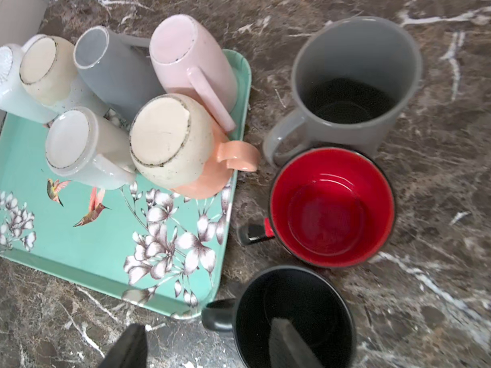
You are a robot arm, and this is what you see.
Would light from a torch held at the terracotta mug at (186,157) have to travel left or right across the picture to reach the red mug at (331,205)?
right
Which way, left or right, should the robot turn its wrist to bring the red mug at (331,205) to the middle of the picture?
right
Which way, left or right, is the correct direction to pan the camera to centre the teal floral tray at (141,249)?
left
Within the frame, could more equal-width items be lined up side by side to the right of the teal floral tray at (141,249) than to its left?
yes
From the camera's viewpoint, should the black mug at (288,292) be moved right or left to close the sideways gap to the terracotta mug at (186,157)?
left
